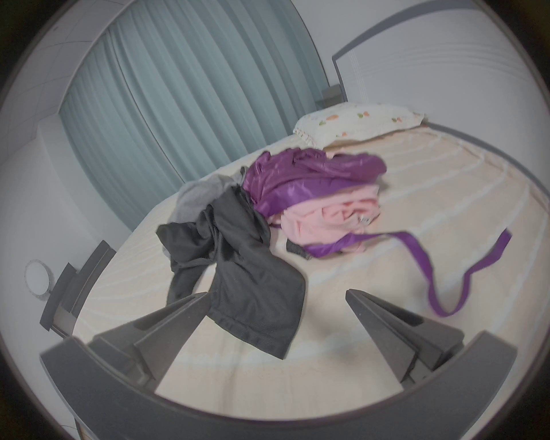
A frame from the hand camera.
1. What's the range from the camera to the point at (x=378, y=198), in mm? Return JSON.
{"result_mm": 218}
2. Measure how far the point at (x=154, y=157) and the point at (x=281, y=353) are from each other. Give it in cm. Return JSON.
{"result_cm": 192.2}
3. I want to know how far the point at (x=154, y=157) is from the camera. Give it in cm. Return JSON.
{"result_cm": 126.7}
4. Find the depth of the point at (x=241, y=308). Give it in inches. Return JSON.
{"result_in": 6.6}
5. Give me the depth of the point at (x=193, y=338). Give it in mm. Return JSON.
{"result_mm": 162}
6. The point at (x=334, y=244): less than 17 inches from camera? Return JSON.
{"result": true}
